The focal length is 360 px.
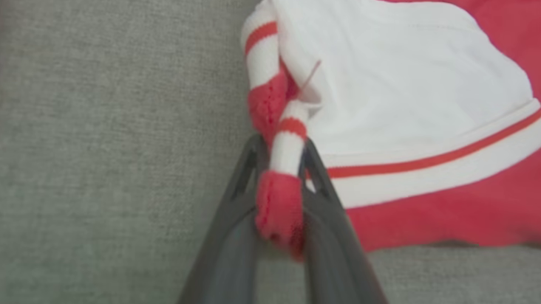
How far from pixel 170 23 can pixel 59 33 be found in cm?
4.1

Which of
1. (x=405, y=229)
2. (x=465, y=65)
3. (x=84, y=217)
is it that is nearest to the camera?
(x=84, y=217)

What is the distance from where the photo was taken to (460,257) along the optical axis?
136 millimetres

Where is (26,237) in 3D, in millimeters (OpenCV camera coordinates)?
(-68, 24, 104)

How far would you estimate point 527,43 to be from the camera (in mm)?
206

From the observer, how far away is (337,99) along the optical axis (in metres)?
0.137

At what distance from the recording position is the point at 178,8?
154 millimetres

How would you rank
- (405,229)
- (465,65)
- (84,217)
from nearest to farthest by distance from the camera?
(84,217) < (405,229) < (465,65)

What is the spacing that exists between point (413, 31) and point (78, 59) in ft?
0.482

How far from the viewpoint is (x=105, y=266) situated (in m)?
0.106

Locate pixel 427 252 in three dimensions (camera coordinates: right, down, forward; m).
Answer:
(0.058, 0.037, 0.134)

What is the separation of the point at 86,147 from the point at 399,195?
0.108 meters

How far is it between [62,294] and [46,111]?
58 mm

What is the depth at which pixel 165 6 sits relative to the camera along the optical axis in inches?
6.04

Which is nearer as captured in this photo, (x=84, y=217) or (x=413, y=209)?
(x=84, y=217)

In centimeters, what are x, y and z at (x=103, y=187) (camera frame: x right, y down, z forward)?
(-5.1, 1.1, 11.5)

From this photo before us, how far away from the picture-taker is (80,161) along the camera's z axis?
11.6 cm

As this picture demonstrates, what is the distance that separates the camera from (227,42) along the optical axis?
152 millimetres

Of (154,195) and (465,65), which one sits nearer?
(154,195)

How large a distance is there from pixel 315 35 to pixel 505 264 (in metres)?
0.118

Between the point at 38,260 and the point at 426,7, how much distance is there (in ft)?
0.638

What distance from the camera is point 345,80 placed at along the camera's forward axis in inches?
5.67

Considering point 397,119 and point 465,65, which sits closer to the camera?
point 397,119
